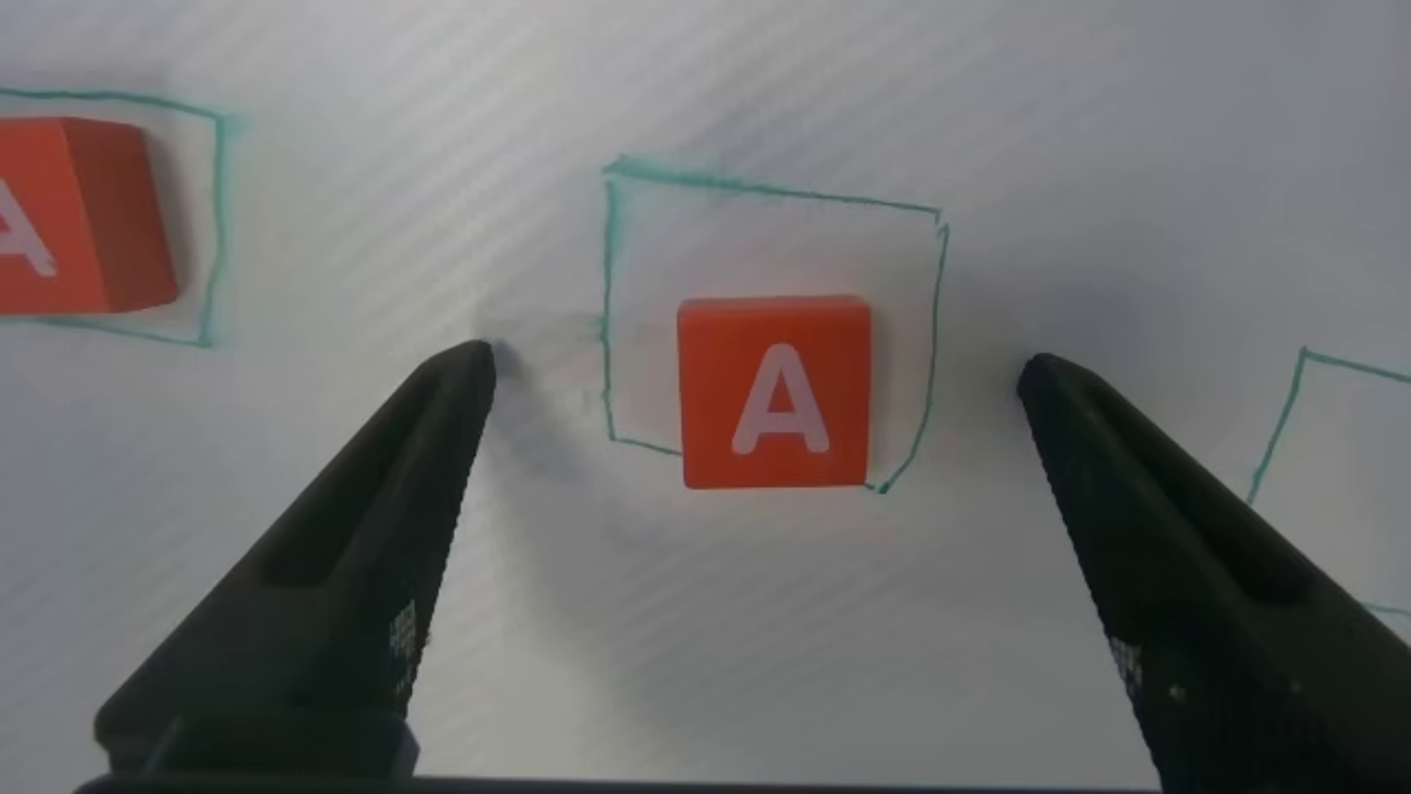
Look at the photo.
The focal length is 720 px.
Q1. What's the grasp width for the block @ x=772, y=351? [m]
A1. 0.03

